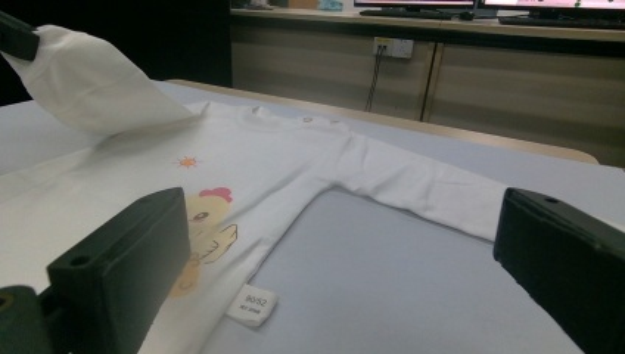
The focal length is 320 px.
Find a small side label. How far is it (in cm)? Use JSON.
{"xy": [252, 304], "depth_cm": 18.3}
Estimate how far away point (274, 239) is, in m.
0.231
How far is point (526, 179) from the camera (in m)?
0.324
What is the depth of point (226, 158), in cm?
34.1
